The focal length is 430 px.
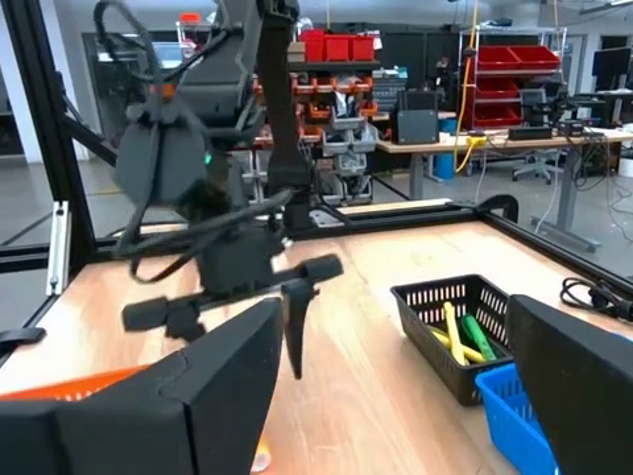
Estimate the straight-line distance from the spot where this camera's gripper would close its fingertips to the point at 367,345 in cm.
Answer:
36.7

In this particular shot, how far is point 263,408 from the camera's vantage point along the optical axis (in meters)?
0.090

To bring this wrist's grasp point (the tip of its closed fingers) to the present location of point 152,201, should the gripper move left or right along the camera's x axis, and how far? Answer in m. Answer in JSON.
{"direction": "left", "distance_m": 0.130}

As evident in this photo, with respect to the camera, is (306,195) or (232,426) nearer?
(232,426)

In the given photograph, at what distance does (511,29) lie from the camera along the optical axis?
4.702 meters

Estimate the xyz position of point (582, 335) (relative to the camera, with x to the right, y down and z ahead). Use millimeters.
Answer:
(50, 18, 75)

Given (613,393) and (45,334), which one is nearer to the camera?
(613,393)

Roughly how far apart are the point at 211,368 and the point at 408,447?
0.308m

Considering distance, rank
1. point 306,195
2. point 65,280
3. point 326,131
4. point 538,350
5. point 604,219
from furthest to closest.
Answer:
point 604,219 → point 326,131 → point 306,195 → point 65,280 → point 538,350

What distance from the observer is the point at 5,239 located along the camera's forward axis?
329.6 cm

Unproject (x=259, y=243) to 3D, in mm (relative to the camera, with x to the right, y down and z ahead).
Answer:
(-44, 5, 339)

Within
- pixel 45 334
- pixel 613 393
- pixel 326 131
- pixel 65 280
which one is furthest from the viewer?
pixel 326 131

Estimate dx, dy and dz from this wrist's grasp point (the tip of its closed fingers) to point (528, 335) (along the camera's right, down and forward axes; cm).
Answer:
(2.7, 0.3, -1.8)

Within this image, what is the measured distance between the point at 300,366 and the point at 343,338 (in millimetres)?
102

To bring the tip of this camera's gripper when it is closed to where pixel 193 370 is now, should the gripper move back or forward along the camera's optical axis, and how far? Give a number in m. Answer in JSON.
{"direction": "back", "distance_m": 0.040}

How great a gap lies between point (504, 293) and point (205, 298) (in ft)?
0.998

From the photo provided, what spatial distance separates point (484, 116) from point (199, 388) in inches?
185.46

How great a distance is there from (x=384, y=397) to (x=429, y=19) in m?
5.268

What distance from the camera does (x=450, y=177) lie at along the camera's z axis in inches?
155.01

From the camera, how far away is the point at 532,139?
2.511m

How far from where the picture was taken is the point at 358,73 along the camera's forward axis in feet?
7.572

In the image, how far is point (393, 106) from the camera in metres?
2.544

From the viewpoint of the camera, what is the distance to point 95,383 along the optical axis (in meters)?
0.343

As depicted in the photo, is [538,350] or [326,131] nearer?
[538,350]

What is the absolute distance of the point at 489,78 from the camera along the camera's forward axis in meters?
4.425

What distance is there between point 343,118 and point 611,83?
4.224 meters

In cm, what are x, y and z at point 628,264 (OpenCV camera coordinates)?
(194.8, 16.9, 248.8)
